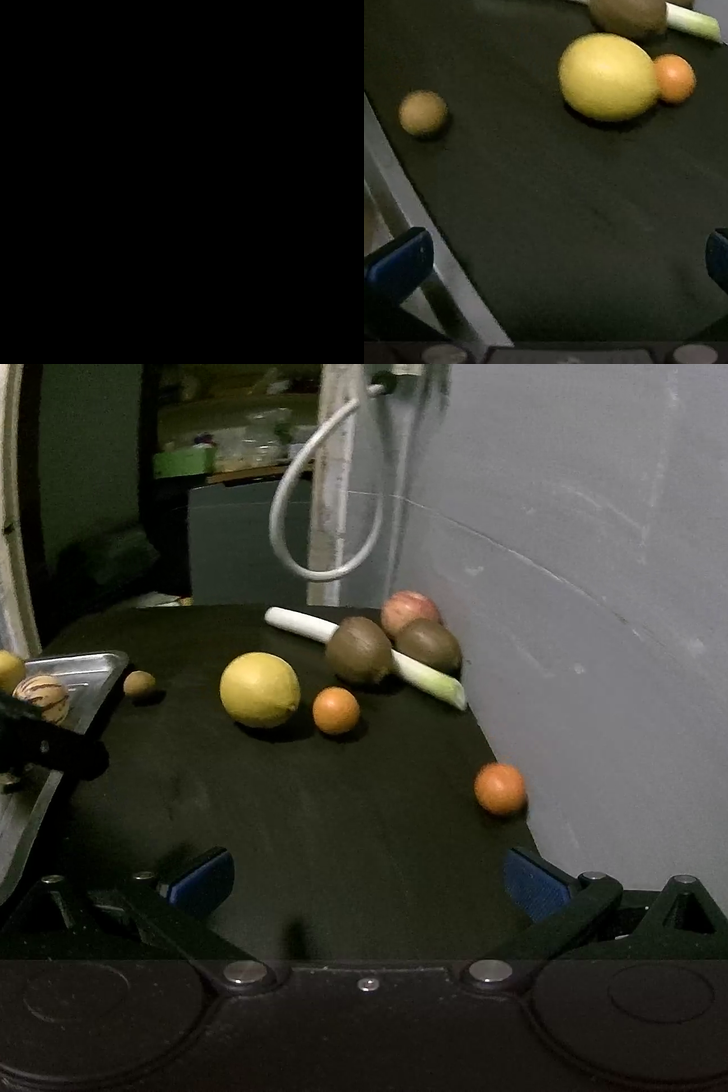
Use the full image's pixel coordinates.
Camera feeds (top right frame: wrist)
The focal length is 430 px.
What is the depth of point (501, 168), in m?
0.245
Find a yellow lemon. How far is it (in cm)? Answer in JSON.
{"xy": [606, 76], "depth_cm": 24.8}
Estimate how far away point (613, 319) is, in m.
0.194
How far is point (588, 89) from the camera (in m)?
0.252
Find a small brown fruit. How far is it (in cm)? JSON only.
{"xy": [423, 114], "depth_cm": 23.3}
